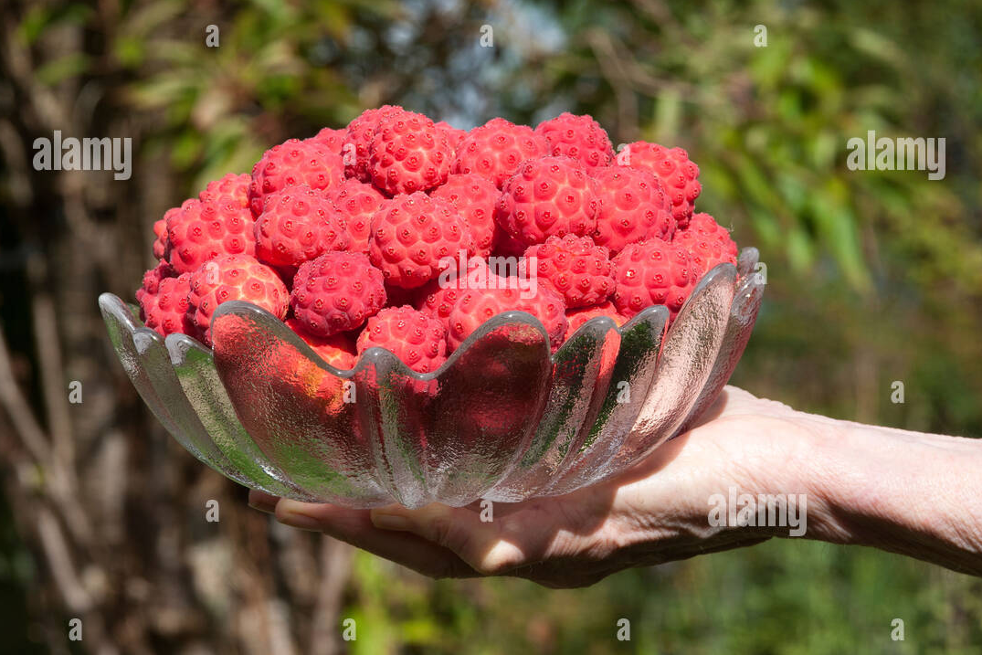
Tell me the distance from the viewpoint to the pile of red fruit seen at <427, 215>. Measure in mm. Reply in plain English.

Relative to the camera, the pile of red fruit seen at <427, 215> sits at a depth of 511 mm.

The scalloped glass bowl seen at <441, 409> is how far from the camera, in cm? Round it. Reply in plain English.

The estimated depth of the scalloped glass bowl seen at <441, 409> from the camera is 51 cm.

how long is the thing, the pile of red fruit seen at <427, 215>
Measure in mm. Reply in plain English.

The longest visible dimension of the pile of red fruit seen at <427, 215> is 182 mm.

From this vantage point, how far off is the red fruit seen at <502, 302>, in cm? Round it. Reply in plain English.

The red fruit seen at <502, 302> has a depth from the camera of 50 cm.

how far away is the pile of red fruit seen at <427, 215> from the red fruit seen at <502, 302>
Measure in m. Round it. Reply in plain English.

Going straight from the red fruit seen at <502, 302> to the pile of red fruit seen at <427, 215> covers 0.04 m.

